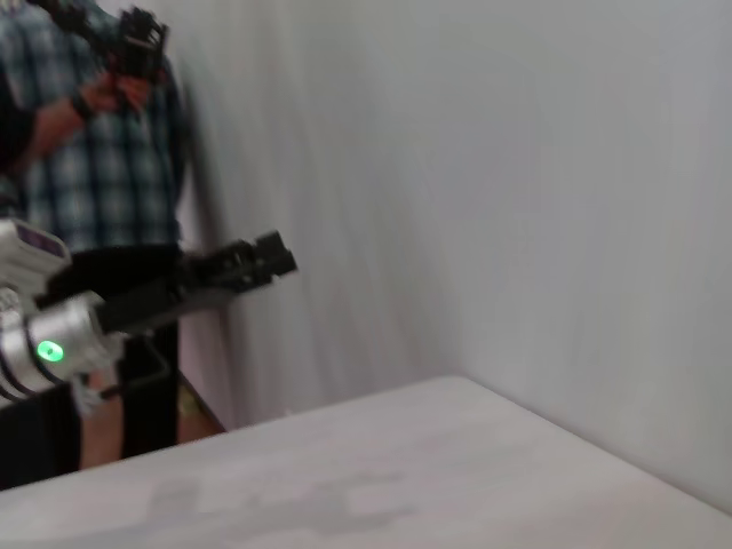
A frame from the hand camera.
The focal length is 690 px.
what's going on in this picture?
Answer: a robot arm with a black gripper reaches over an empty white table, with someone in a plaid shirt standing behind it and pale walls or curtains around.
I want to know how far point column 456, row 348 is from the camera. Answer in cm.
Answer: 88.7
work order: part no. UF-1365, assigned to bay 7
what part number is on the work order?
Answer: the part number is UF-1365.
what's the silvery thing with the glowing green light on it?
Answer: it's part of a robot arm.
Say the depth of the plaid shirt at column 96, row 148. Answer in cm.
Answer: 131.6
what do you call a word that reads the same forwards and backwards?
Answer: it's called a palindrome.
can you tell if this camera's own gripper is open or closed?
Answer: no, its fingers aren't clearly in view, so i can't tell.
